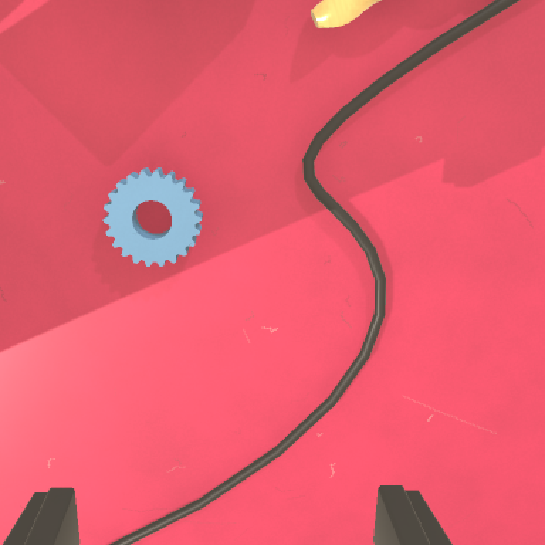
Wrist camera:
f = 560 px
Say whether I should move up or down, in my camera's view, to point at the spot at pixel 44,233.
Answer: up
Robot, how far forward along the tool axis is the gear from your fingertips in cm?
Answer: ~9.4 cm
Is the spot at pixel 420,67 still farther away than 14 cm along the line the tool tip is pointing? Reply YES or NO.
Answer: NO
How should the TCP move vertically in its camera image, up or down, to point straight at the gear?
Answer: up
